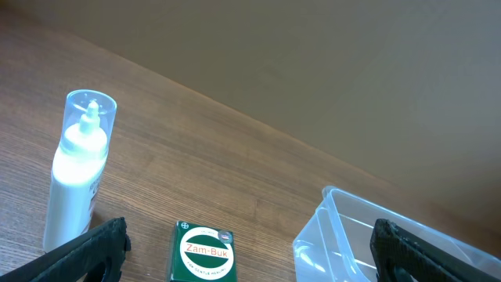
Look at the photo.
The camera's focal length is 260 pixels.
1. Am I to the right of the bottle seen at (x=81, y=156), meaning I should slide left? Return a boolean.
True
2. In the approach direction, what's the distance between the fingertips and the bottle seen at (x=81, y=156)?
6.8 centimeters from the fingertips.
